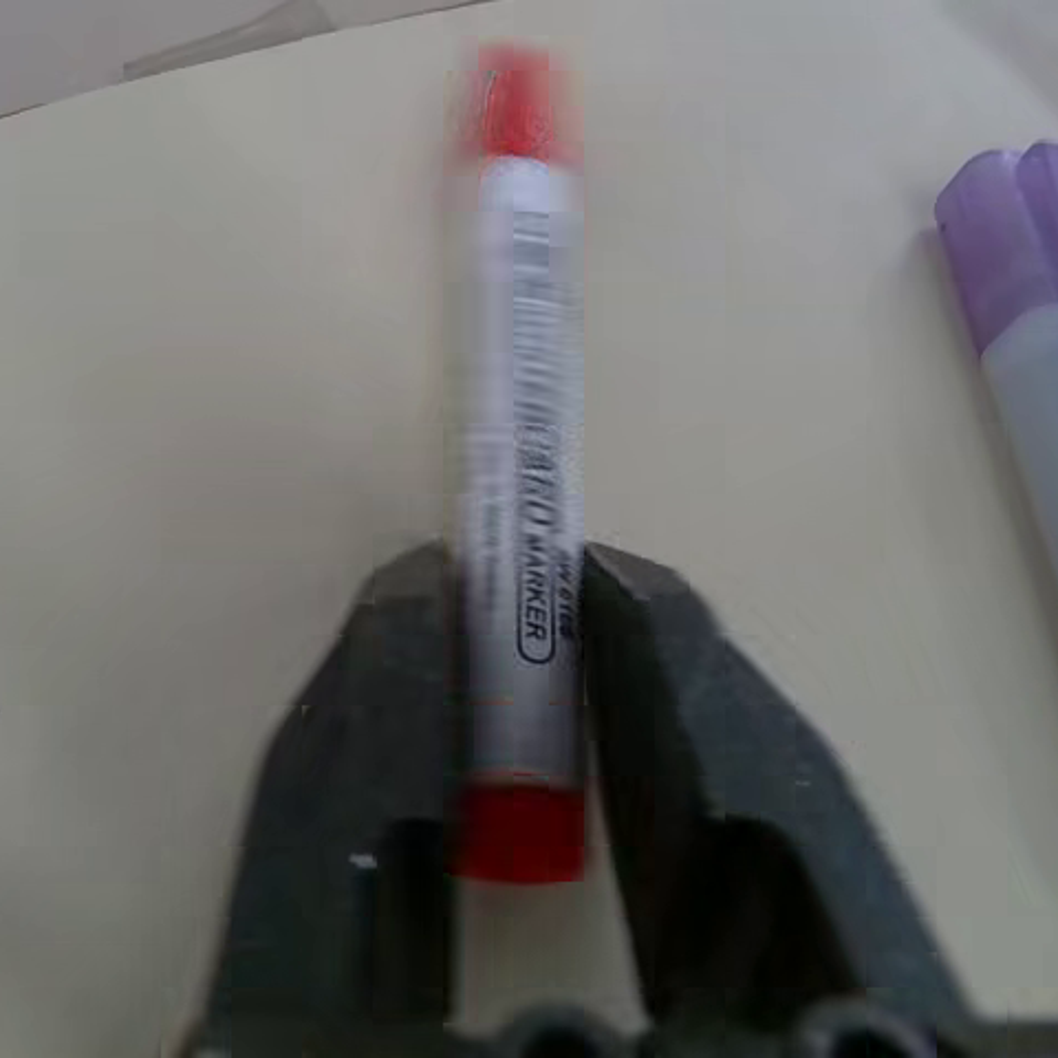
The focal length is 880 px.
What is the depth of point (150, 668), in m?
0.094
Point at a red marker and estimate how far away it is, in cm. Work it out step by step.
Pixel: (523, 538)
Opposite edges: (466, 464), (578, 465)
Apparent size = sqrt((578 - 466)^2 + (465 - 464)^2) = 112 px
Physical size: about 1.3 cm
Depth = focal length * physical size / apparent size = 880 * 1.3 / 112 = 10.2 cm
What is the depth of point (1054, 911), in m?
0.096
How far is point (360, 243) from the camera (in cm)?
12.6
